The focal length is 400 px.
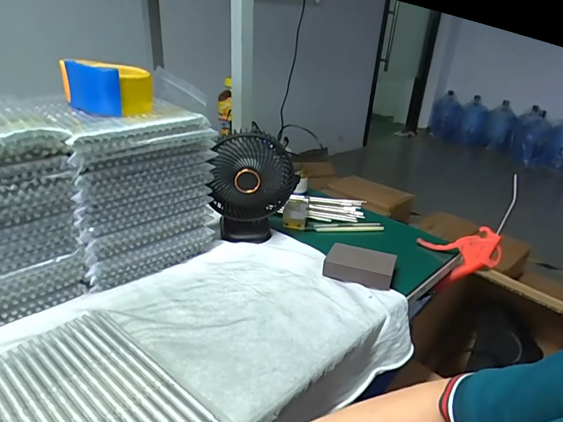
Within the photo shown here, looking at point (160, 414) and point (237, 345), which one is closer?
point (160, 414)

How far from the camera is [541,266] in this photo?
194.3 cm

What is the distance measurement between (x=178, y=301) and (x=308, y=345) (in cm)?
18.8

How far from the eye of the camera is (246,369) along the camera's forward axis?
43.2 cm

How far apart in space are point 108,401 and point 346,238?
458 mm

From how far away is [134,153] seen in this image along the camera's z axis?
52.4 centimetres

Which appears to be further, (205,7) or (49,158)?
(205,7)

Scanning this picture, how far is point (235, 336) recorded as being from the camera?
1.572ft

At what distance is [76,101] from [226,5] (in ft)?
1.329

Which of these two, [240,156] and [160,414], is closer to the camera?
[160,414]

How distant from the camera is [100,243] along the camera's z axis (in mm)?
531

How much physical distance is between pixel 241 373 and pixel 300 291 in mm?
164

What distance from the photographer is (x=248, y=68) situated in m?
0.840

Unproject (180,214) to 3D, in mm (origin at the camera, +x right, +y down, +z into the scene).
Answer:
(-150, 6, 598)

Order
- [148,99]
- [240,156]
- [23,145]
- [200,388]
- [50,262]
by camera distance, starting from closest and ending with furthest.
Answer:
[200,388], [23,145], [50,262], [148,99], [240,156]

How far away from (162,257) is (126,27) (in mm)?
760

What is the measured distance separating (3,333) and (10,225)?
5.12 inches

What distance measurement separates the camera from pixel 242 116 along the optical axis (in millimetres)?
868

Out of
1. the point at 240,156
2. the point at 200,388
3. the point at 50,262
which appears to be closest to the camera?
the point at 200,388

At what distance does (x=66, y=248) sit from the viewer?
0.516 meters

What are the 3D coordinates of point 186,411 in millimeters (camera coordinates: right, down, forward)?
(-86, 183, 367)

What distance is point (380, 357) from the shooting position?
0.504 meters

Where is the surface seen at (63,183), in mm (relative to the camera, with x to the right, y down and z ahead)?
(-263, -33, 485)
